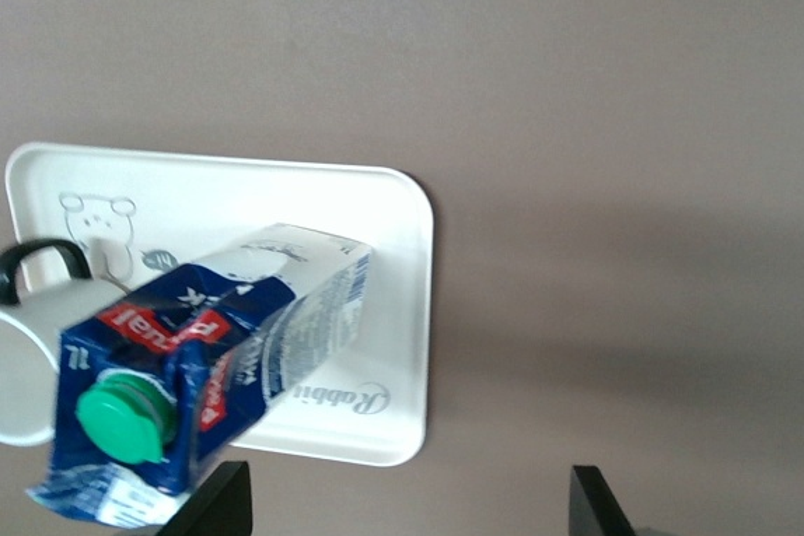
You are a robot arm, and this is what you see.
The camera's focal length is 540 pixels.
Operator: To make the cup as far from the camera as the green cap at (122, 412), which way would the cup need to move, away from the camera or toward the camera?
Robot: Toward the camera.
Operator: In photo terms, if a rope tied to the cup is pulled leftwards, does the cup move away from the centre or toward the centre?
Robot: Away from the centre.
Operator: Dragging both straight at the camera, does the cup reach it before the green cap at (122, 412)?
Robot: No.
